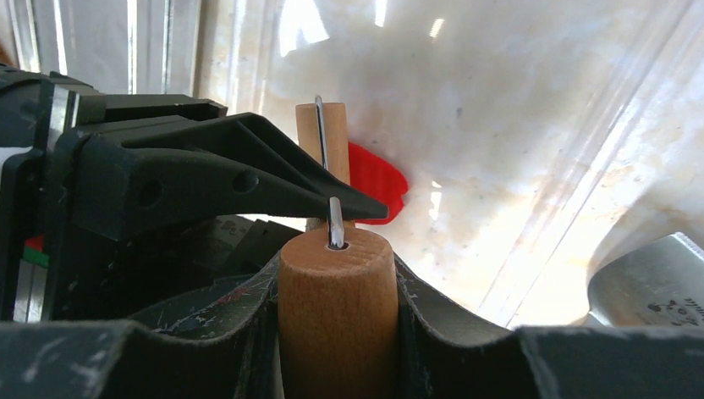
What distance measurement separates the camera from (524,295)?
0.806 ft

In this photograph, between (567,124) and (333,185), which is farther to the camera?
(567,124)

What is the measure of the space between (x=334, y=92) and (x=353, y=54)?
0.03 meters

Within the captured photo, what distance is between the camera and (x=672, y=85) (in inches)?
6.90

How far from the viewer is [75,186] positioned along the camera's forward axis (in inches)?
3.31

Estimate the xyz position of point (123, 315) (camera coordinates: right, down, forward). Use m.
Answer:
(-0.072, 0.036, 0.113)

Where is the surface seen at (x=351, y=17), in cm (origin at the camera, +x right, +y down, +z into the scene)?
(0.0, -11.6, 23.2)

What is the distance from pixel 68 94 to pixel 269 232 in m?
0.10

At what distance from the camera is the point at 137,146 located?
0.09 m

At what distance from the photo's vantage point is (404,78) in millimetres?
231

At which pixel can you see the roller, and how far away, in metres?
(310, 135), 0.190 metres

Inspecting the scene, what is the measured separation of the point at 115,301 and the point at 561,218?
0.746 ft

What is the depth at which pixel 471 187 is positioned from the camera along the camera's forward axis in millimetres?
236

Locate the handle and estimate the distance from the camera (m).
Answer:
(337, 317), 0.080 m

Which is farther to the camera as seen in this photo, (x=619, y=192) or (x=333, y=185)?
(x=619, y=192)

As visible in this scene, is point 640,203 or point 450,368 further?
point 640,203

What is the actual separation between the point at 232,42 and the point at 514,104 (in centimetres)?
20.9

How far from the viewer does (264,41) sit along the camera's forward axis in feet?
0.87

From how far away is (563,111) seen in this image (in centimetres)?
19.9
